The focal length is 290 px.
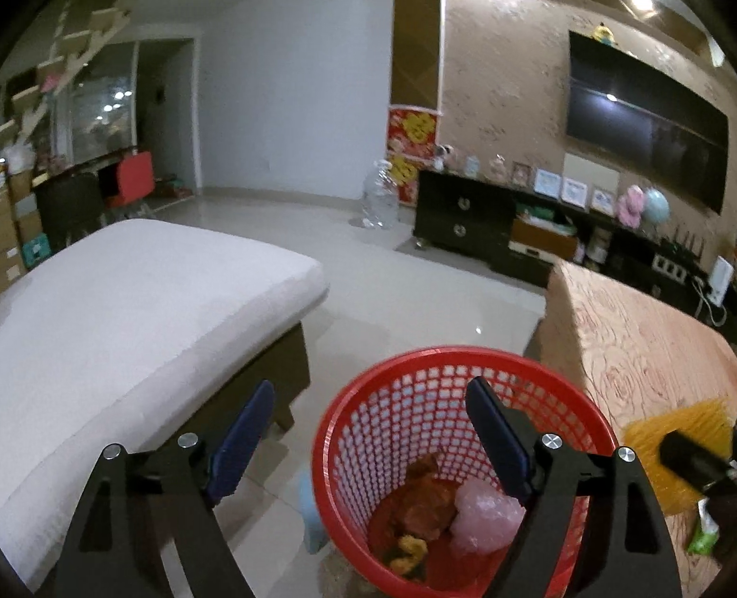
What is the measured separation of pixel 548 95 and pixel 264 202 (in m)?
2.313

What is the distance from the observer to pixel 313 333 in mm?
958

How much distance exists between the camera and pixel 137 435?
0.642 ft

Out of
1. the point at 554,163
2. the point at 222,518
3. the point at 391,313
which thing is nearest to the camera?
the point at 222,518

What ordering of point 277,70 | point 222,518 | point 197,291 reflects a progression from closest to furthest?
1. point 197,291
2. point 222,518
3. point 277,70

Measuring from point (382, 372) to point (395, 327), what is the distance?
31.23 inches

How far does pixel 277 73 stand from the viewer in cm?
182.0

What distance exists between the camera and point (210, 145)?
2539mm

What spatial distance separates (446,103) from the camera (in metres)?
1.462

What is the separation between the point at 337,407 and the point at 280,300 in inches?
9.13

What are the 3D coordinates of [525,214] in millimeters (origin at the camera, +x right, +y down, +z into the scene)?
(769, -422, 1255)

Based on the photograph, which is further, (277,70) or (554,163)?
(277,70)

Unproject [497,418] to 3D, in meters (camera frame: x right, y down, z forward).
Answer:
(0.043, 0.040, 0.085)

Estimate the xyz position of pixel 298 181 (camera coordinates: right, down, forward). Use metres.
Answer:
(-0.579, -0.980, 2.258)

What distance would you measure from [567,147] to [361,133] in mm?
1353

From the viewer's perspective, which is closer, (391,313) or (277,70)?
(391,313)

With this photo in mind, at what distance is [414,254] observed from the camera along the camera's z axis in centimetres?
151.9

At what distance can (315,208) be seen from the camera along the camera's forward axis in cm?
217.0

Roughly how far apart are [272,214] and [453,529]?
2.214 metres

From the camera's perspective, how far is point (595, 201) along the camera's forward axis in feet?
3.386

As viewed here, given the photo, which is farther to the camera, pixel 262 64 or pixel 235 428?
pixel 262 64

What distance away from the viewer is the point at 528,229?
1248 millimetres

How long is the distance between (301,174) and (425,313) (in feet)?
5.704
